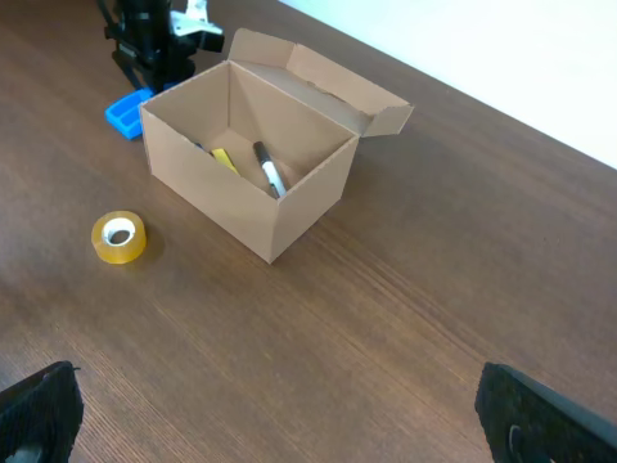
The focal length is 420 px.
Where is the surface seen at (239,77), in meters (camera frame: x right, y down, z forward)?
(-0.083, -0.185, 0.497)

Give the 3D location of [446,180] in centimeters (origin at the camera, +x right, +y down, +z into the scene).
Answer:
(18.4, -6.8, 57.0)

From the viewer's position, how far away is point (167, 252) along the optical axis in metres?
0.439

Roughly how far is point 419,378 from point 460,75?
0.516 m

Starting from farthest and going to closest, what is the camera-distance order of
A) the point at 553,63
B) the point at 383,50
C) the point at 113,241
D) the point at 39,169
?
1. the point at 383,50
2. the point at 553,63
3. the point at 39,169
4. the point at 113,241

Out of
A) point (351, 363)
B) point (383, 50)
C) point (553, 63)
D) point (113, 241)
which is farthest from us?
point (383, 50)

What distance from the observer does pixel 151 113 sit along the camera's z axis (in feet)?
1.376

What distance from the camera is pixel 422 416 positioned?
1.237 ft

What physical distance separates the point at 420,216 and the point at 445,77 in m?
0.320

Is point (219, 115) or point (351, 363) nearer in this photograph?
point (351, 363)

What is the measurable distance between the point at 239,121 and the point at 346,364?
0.335 m

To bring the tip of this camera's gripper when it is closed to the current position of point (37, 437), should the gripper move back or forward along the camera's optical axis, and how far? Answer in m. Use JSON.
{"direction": "back", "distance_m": 0.018}

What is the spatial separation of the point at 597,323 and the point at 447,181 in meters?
0.231

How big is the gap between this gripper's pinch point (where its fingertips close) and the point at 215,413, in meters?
0.292

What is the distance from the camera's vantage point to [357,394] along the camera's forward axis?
38.0 cm

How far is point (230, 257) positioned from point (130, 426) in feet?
0.607

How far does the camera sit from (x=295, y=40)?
74.0 cm

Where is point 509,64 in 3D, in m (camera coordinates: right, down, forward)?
(0.303, -0.252, 0.644)

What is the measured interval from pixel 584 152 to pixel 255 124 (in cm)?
50.0

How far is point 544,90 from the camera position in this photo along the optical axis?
63.7 cm

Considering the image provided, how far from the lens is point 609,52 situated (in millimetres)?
566

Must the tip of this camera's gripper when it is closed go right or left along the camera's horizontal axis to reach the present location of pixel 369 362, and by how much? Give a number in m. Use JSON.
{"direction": "right", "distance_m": 0.063}

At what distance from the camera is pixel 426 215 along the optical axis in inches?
20.70

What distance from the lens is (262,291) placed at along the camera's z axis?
42.8cm

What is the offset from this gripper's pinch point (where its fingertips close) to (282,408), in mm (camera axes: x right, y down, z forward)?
(-17, 120, 268)

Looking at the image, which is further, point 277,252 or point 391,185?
point 391,185
